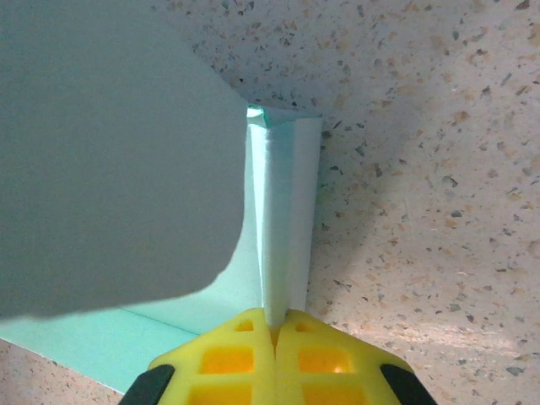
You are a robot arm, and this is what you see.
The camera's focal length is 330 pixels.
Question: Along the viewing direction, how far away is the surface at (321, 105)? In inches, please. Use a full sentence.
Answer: The camera sees the surface at (321, 105) at a depth of 4.4 in.

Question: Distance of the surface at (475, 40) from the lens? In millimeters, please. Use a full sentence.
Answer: The z-distance from the camera to the surface at (475, 40) is 93 mm.

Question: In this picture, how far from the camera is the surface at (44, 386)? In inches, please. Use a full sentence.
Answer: From the viewpoint of this photo, the surface at (44, 386) is 8.4 in away.

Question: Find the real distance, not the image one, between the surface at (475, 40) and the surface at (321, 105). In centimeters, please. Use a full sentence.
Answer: In the real scene, the surface at (475, 40) and the surface at (321, 105) are separated by 4.7 cm, point to point.

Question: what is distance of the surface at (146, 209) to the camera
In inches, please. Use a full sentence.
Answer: The camera sees the surface at (146, 209) at a depth of 5.8 in.

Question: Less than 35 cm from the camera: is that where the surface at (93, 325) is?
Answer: yes

